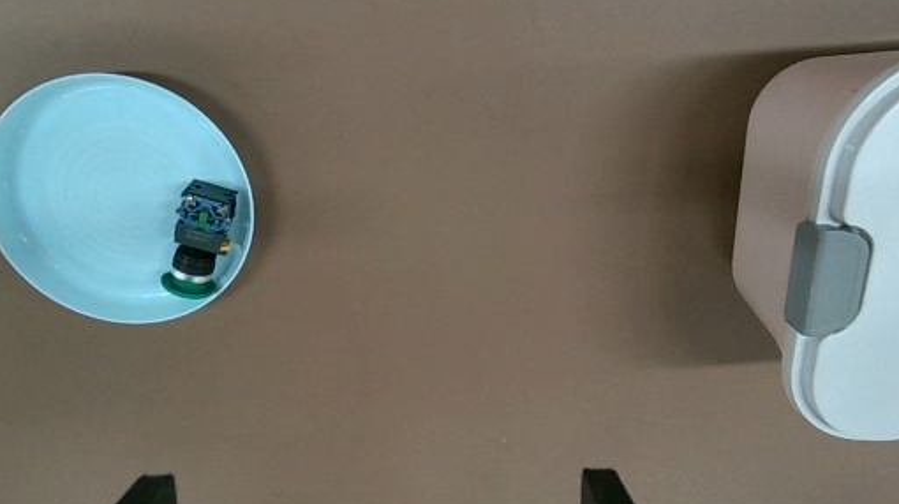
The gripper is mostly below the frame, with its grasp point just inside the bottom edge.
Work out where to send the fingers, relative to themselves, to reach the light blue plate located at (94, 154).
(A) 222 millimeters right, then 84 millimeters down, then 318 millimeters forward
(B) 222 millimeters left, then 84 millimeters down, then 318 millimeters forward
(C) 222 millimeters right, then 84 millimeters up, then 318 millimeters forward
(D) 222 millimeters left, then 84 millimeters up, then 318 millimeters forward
D
